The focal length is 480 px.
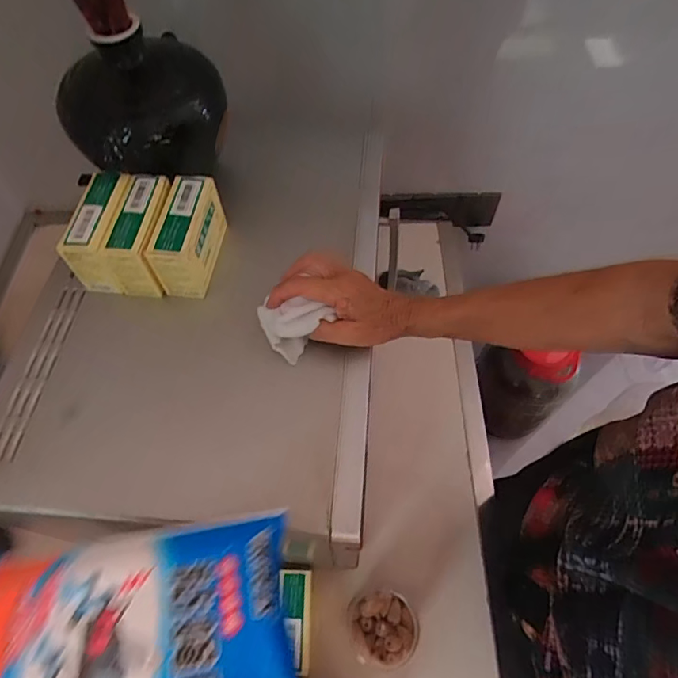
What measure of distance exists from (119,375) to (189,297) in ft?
0.33

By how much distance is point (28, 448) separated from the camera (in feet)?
1.37

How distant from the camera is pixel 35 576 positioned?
327 millimetres

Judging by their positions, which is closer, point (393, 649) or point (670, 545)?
point (670, 545)

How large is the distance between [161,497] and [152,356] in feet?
0.46

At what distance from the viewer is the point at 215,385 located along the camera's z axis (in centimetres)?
46.6

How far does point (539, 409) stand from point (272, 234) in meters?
0.75

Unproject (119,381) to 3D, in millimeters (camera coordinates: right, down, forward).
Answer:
(-210, 41, 460)

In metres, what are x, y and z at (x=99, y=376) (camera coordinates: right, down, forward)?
(-0.230, 0.036, 0.459)

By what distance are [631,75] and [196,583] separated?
3.396 ft

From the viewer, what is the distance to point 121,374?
463 mm

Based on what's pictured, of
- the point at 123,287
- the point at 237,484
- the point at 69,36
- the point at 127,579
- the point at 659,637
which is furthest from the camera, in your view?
the point at 69,36

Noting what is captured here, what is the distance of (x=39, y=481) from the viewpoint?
15.87 inches

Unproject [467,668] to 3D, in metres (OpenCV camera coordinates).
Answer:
(0.155, 0.396, 0.574)

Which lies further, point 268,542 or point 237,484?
point 237,484

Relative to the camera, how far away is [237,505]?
406 millimetres

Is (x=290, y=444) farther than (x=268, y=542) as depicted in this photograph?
Yes

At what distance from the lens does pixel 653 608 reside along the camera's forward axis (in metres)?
0.24

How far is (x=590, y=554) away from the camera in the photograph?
299 millimetres

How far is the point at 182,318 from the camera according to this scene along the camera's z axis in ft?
1.60

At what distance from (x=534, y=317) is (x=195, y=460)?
320mm

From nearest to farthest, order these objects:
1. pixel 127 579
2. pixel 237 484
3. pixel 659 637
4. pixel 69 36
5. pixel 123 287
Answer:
pixel 659 637 < pixel 127 579 < pixel 237 484 < pixel 123 287 < pixel 69 36

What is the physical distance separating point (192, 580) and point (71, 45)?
592 mm
